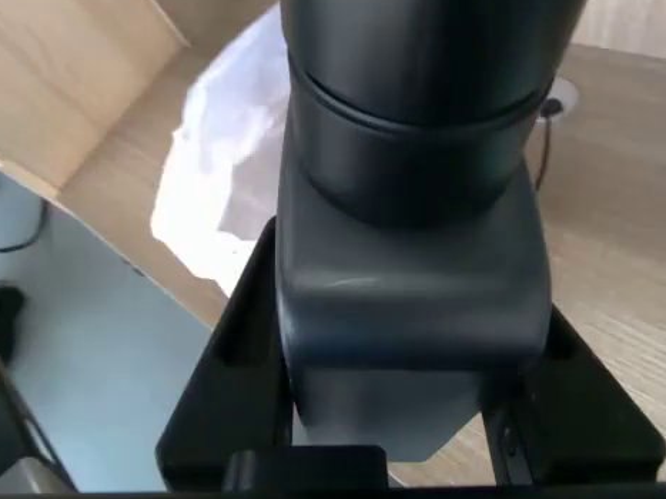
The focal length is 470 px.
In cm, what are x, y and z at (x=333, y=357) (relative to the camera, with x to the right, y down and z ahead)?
(0.0, 1.6, 6.9)

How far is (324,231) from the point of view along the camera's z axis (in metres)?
0.07

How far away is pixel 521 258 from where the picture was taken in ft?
0.22

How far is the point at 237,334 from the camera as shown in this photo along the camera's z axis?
0.301 feet

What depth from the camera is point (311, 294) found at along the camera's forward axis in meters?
0.07

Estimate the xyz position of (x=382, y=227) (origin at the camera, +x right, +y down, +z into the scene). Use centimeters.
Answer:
(0.7, -0.3, 6.8)

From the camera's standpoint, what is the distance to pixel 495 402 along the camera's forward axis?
0.09m

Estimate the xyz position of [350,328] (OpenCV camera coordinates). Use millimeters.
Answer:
(2, 11, 66)

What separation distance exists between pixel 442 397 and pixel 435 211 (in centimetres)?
3.5

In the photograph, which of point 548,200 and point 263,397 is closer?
point 263,397

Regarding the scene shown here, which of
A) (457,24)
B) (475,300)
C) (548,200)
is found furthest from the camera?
(548,200)

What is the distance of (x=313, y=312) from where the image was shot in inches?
2.57

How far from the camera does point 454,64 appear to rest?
47mm

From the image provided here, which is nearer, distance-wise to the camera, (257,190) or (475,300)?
(475,300)

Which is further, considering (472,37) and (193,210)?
(193,210)

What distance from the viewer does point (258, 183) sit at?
0.56 m

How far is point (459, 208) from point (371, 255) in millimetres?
14

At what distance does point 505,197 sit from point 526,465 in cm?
4.4

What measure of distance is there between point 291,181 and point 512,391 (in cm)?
5.3

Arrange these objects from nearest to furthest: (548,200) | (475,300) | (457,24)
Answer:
(457,24) → (475,300) → (548,200)

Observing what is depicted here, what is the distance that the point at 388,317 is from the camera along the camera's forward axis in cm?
6.5
